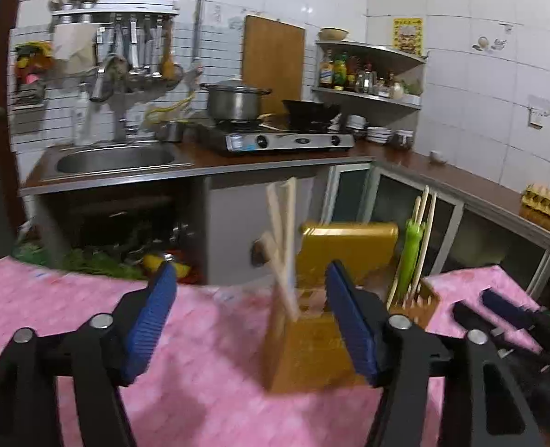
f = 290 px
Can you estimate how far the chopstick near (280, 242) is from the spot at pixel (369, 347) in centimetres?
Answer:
18.5 centimeters
